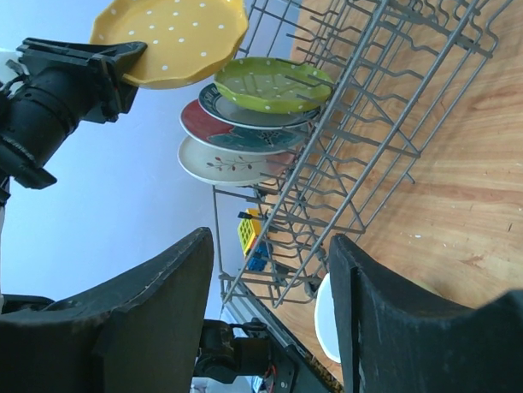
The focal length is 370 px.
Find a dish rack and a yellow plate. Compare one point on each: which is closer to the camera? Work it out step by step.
Dish rack: at (369, 130), depth ≈ 53.1 cm
Yellow plate: at (188, 22), depth ≈ 45.6 cm
Depths: 45.6 < 53.1
Answer: yellow plate
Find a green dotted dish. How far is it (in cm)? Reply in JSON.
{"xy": [256, 82], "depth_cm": 58.6}
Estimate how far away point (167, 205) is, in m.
0.855
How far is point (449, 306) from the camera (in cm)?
7.2
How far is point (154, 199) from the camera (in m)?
0.842
